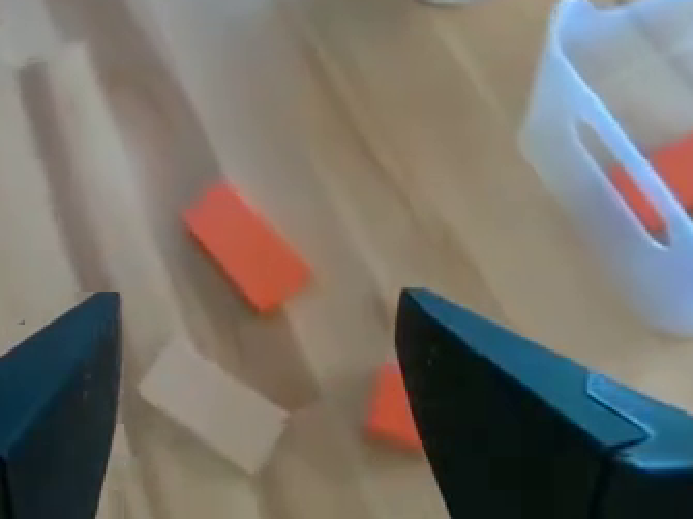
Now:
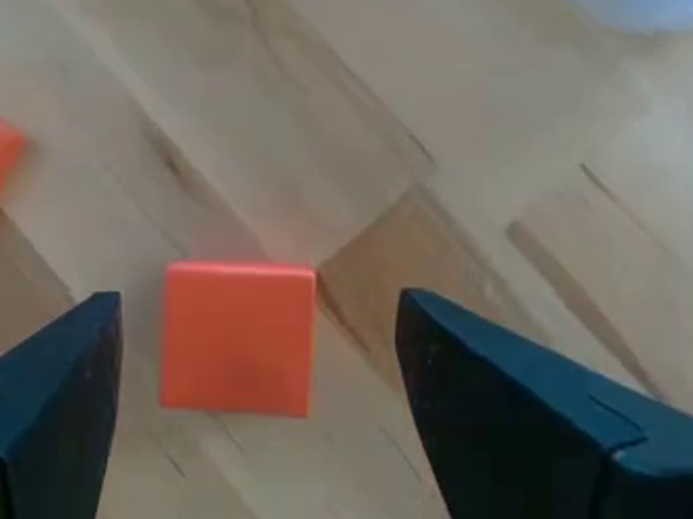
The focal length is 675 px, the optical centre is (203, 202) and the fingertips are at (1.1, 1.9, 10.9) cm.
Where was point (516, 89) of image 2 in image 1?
[585, 336]
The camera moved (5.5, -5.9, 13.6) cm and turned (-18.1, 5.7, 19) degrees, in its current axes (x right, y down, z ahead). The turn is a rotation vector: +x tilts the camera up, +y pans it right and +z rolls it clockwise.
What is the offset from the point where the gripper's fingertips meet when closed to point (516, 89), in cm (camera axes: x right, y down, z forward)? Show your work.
Match in image 1: (585, 336)
Lens distortion: small
Corrected for the turn = (585, 336) rotated by (18.1, -5.7, -19) degrees = (494, 6)
Shift in y = 6 − 89 = -83 px
Pixels from centre = 6 − 202 = -196 px
Depth = (focal length × move down − pixels from centre × move ahead) / shift = (675 × (-5.9) − (-196) × 13.6) / (-83) = (-3982.5 − (-2665.6)) / (-83) = -1316.9 / (-83) = 15.9 cm
Right of the camera = (x − centre x) × depth / focal length = (516 − 203) × 15.9 / 675 = 7.4 cm
Down from the camera = (y − centre y) × depth / focal length = (89 − 202) × 15.9 / 675 = -2.7 cm
From the fingertips = (right, down, depth) − fingertips = (7.4, -2.7, 15.9) − (1.1, 1.9, 10.9) = (6.3, -4.6, 5.0) cm
If I closed now, would that point be between the fingertips? no
